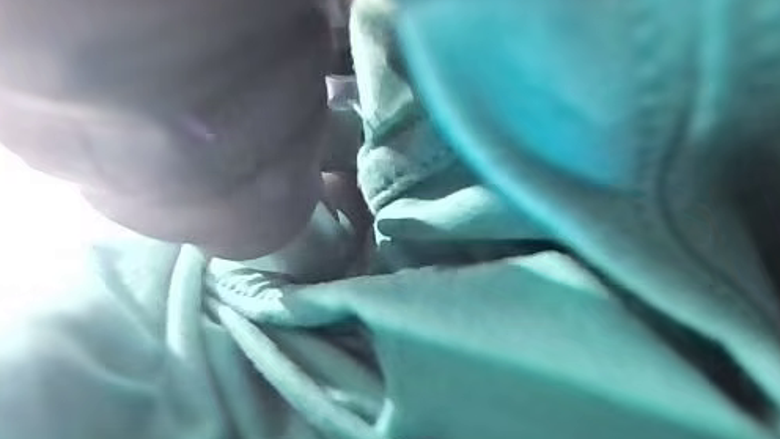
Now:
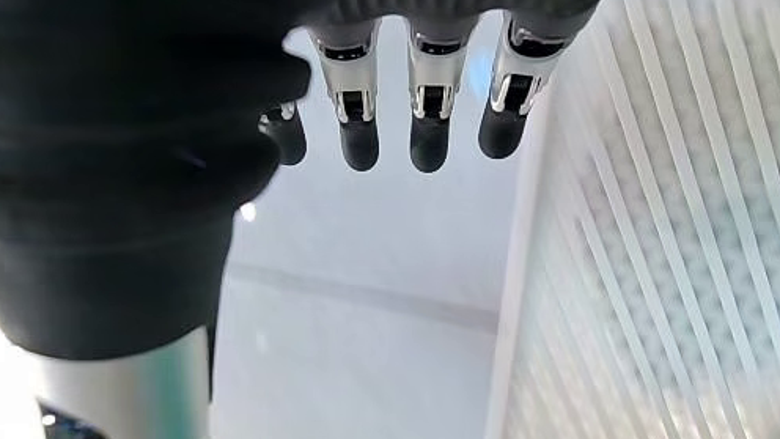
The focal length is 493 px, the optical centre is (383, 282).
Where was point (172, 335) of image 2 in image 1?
on the gripper
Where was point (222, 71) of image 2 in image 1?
on the gripper
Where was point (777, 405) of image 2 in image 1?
out of view
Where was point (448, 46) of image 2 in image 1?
moved
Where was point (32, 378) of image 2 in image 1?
moved
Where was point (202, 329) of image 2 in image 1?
on the gripper
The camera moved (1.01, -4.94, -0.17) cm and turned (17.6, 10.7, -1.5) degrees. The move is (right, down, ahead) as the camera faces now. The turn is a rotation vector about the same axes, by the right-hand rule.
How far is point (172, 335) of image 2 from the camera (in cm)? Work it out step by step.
Match in image 1: it moves with the camera, so can't triangulate
Depth by eye: about 6.1 cm
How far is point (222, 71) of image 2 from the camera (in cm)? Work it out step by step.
Match in image 1: it moves with the camera, so can't triangulate
Depth by eye: about 5.2 cm
